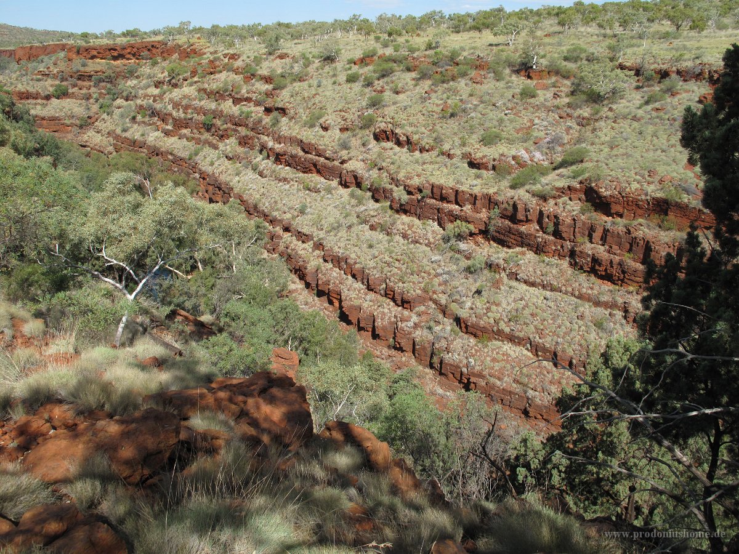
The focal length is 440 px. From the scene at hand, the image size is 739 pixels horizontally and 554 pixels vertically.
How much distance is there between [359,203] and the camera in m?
23.3

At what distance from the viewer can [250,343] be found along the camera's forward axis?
42.2 feet

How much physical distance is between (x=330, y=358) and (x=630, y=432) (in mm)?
10538

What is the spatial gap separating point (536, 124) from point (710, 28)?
16.5 m

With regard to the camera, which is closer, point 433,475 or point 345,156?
point 433,475

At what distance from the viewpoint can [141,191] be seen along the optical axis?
107 ft

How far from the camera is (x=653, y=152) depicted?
1725 centimetres

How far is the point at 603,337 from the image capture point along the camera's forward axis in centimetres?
1448

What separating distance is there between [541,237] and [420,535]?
51.7 ft

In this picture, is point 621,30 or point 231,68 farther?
point 231,68

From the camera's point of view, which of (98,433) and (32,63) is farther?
(32,63)

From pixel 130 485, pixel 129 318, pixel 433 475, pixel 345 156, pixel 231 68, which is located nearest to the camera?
pixel 130 485

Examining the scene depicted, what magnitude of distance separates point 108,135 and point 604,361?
45803 mm

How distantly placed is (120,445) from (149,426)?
0.86ft

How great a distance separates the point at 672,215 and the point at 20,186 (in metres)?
19.4

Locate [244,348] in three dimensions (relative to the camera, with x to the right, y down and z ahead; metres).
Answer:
(-3.47, 1.98, 12.26)

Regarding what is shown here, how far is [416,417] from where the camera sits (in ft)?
32.3

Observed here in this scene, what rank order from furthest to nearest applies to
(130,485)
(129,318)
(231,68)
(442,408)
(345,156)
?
(231,68) → (345,156) → (442,408) → (129,318) → (130,485)

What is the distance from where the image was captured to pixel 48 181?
1250 cm

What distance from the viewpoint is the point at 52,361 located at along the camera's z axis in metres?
5.69

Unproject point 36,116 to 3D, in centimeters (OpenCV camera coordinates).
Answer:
(-3153, -1517, 4169)

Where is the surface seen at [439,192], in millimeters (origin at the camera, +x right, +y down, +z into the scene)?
(3235, -3919, 20406)

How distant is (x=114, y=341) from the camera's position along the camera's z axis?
29.8ft
